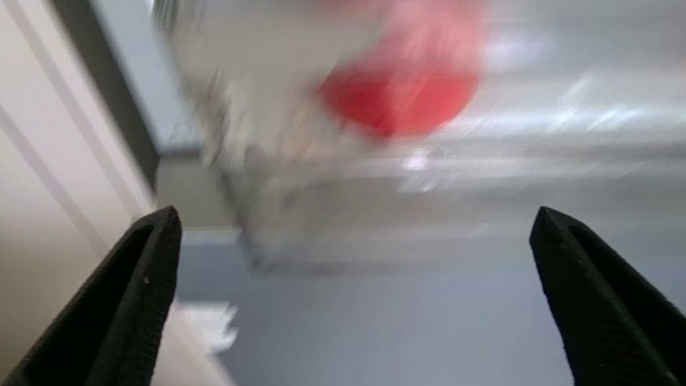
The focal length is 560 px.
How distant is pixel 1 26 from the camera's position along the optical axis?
304 mm

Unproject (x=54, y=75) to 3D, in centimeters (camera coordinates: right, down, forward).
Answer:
(-17.1, -6.9, 33.5)

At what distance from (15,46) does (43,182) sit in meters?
0.13

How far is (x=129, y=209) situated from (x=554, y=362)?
395mm

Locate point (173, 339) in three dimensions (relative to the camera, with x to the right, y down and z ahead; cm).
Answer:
(-20.1, 17.2, 65.7)

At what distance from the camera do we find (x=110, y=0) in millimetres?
272

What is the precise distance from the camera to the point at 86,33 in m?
0.32

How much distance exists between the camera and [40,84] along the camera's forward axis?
0.34 metres

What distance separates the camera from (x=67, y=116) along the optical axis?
362 mm

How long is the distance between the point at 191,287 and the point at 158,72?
0.14 metres

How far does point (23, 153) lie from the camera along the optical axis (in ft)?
1.27

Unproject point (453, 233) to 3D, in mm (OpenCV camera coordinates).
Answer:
(63, 23, 335)

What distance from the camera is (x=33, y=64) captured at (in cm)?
32.6

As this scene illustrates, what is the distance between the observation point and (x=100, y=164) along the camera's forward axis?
1.314ft

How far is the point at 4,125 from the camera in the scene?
36.3 centimetres
